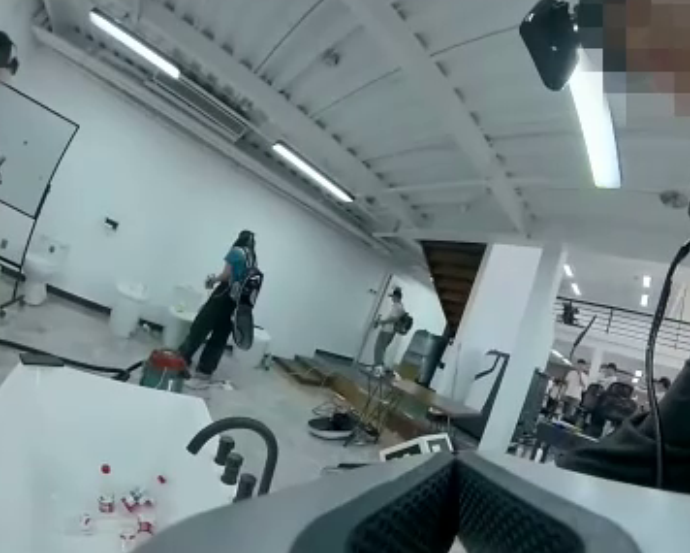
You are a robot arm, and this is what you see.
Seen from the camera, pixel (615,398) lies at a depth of 7.0 feet.
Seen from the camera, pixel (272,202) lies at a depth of 16.1 feet.
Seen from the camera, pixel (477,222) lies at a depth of 11.7 feet.
